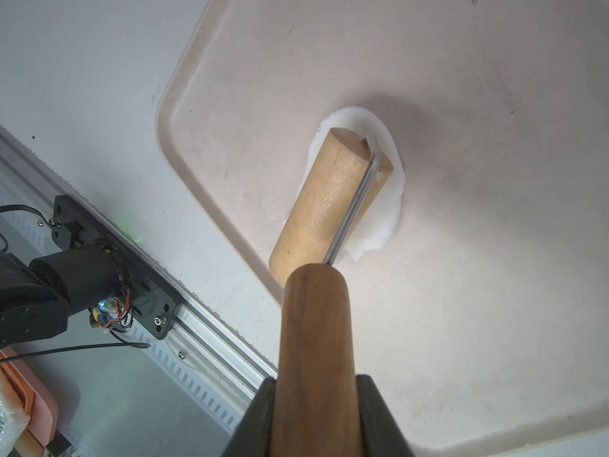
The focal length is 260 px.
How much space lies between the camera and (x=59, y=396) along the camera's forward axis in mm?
452

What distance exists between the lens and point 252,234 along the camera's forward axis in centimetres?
23.6

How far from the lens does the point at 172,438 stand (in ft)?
1.18

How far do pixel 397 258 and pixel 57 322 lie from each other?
32.6 cm

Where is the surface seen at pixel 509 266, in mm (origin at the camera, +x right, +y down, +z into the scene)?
(138, 24, 179)

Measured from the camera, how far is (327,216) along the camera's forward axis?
0.484ft

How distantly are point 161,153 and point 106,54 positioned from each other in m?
0.10

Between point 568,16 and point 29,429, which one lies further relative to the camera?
point 29,429

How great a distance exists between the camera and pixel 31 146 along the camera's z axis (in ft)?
1.03

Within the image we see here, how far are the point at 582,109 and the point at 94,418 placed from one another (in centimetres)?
70.4

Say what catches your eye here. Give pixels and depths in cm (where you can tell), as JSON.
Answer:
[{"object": "rolling-pin handle", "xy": [316, 328]}, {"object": "beige tray", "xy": [510, 285], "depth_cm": 18.1}, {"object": "dough", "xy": [387, 206], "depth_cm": 19.2}, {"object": "rolling pin", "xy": [328, 198], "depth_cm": 14.5}]

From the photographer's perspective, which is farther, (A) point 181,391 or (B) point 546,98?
(A) point 181,391

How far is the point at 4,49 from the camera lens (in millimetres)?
288

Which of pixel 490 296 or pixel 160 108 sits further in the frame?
pixel 160 108

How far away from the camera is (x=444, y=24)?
0.16 meters

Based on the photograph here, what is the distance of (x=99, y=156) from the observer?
0.28 meters

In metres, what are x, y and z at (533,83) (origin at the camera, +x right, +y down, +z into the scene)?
(0.130, -0.077, 0.155)

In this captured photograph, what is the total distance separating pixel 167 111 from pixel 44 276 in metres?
0.20
